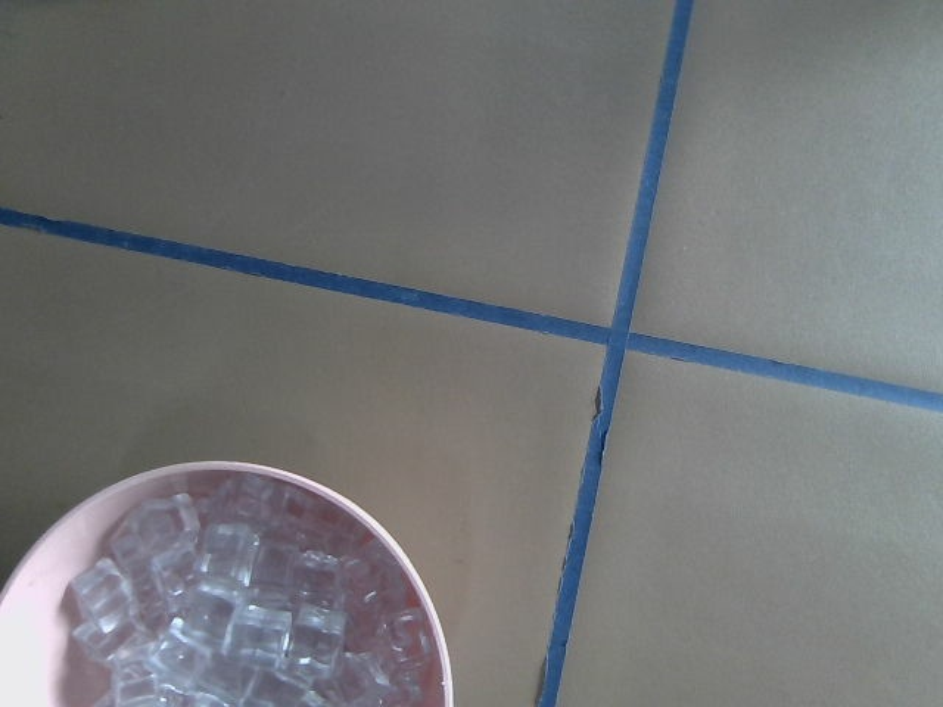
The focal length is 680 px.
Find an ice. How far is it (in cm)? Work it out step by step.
Position in the image: (257, 639)
Endpoints: (229, 629), (288, 641)
Apparent size = sqrt((288 - 229)^2 + (641 - 629)^2) = 60 px
Real size: about 2.8 cm
Depth = focal length * real size / apparent size = 680 * 2.8 / 60 = 31.7 cm
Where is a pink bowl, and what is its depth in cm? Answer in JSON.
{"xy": [47, 670], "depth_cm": 32.1}
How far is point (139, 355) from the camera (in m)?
0.394
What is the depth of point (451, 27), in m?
0.403
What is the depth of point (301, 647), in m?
0.318
